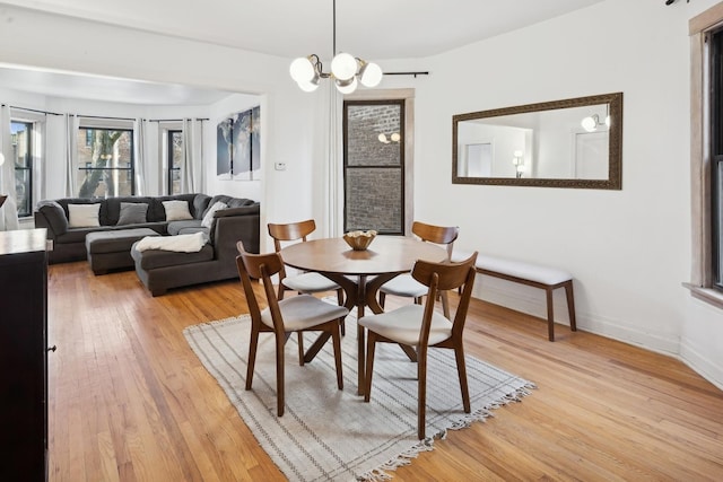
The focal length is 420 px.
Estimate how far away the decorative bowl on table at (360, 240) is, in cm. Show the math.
Endpoints: (342, 236), (376, 236)
Physical size ≈ 22.8 cm
Size in pixels = 376 − 342 = 34 px
Distance = focal length × physical size / size in pixels = 420 × 22.8 / 34 = 281.6 cm
